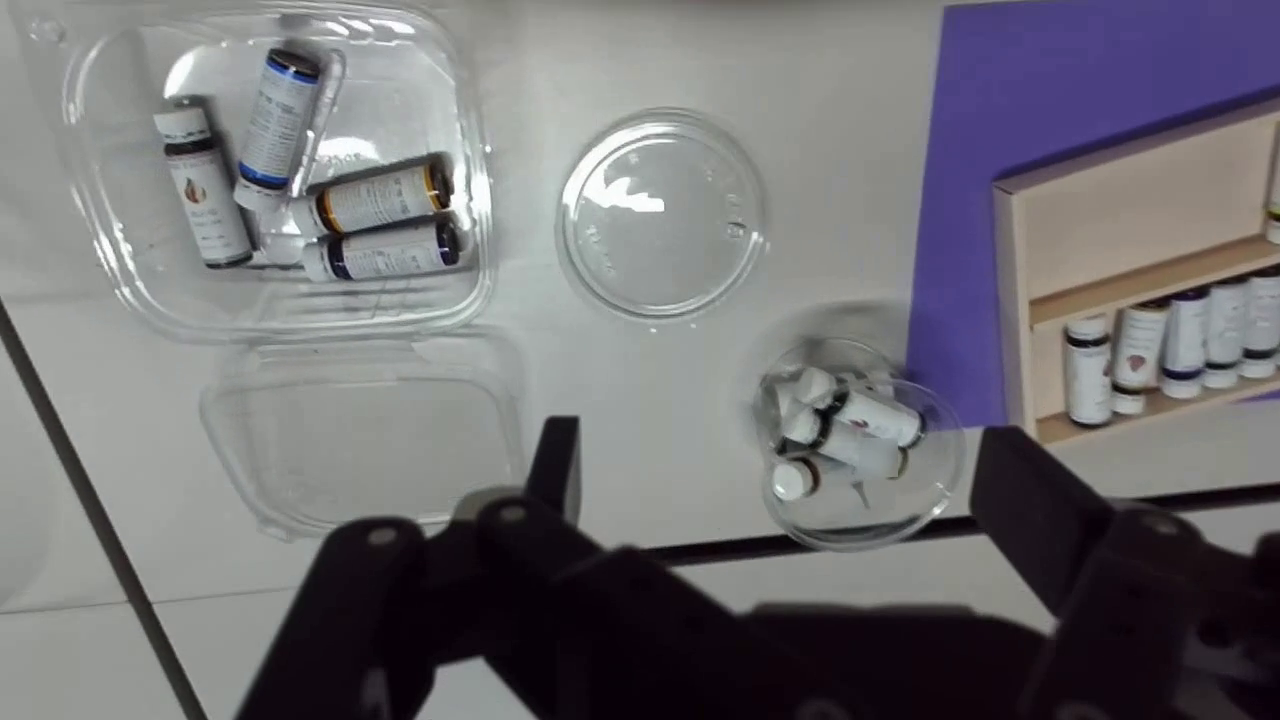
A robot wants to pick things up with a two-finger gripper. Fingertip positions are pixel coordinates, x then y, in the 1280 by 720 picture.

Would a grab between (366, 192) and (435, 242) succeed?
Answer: No

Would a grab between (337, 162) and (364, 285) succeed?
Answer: Yes

